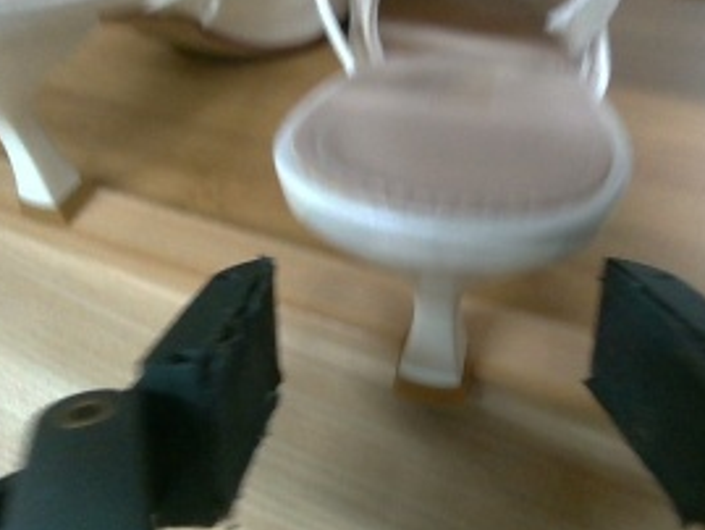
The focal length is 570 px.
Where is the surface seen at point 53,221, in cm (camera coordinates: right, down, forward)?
(-8.7, -1.3, 17.2)

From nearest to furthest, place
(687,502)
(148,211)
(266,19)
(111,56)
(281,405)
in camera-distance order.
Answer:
(687,502), (281,405), (148,211), (266,19), (111,56)

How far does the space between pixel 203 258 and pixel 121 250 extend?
2.5 centimetres

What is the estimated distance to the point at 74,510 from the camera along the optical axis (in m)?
0.05

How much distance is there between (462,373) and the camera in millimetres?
134

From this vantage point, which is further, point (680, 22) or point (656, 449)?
point (680, 22)

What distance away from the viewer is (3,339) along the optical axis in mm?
156

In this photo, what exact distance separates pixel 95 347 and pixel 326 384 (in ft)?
0.20

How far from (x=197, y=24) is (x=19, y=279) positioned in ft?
0.30

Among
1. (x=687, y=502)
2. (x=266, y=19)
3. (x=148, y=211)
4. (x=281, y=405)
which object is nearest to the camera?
(x=687, y=502)

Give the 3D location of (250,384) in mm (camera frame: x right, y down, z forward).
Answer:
(-15, 17, 84)

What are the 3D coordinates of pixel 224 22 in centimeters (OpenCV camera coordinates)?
(-4.1, -7.8, 18.5)

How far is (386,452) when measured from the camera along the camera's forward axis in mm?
126

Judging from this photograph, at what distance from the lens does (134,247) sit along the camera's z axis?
16.2 cm

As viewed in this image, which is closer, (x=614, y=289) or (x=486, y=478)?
(x=614, y=289)

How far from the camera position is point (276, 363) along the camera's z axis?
0.327ft

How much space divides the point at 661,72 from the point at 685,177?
0.06 m

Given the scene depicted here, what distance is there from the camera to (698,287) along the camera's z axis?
14.2 cm

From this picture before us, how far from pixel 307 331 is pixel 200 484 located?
7.6 cm

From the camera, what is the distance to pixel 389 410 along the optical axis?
0.13 m

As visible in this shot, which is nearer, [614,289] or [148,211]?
[614,289]

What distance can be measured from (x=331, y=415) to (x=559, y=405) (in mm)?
53

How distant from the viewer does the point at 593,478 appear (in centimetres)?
11.8
